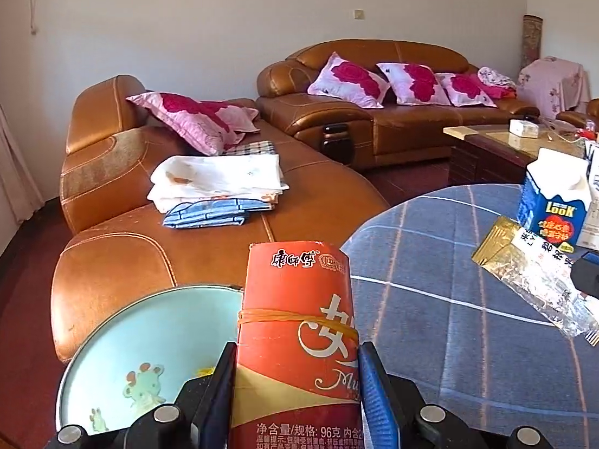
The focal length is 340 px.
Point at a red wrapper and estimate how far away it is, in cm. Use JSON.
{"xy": [296, 408], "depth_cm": 9.5}
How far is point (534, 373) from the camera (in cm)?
20.0
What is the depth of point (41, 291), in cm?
137.5
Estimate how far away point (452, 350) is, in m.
0.227
